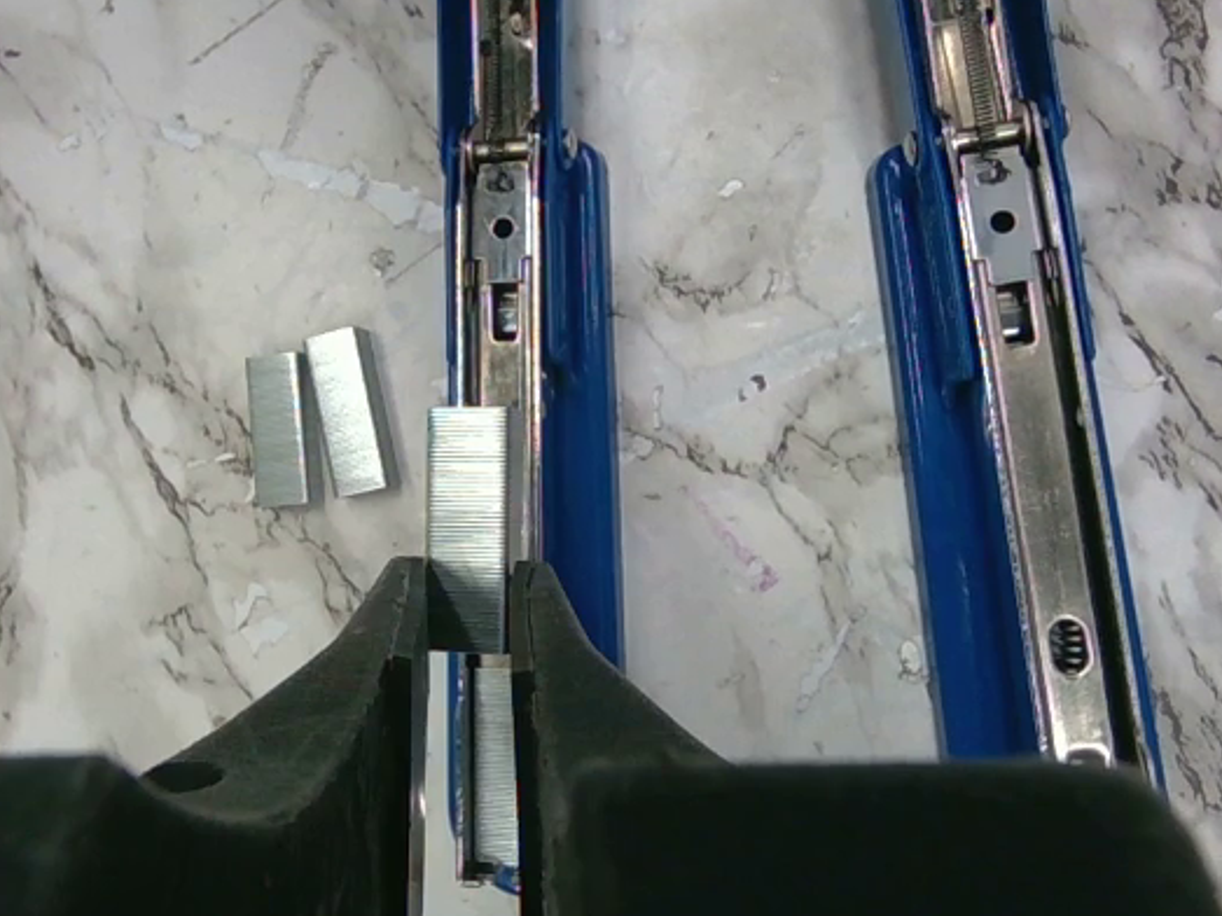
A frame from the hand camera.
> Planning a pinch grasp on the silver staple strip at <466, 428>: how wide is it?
1.1cm
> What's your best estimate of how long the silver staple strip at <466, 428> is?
3.5cm
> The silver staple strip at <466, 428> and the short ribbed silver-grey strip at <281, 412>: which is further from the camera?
the short ribbed silver-grey strip
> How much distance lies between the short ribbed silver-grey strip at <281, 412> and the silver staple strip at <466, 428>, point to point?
8.1cm
